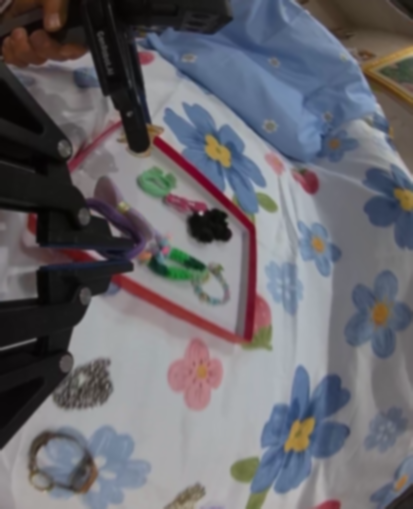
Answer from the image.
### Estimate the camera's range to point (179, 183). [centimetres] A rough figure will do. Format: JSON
{"result_cm": 31}

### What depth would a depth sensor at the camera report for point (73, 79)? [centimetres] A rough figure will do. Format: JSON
{"result_cm": 17}

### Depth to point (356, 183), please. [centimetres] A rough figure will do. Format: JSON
{"result_cm": 49}

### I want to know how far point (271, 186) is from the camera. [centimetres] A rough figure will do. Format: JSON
{"result_cm": 52}

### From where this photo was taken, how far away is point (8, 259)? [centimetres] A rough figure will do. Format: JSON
{"result_cm": 12}

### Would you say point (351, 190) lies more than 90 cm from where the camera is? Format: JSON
{"result": false}

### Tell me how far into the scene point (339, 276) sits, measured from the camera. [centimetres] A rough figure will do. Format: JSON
{"result_cm": 45}

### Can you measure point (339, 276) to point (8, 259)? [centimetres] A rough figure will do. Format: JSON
{"result_cm": 57}

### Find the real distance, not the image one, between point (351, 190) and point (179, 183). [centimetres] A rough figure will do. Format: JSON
{"result_cm": 49}

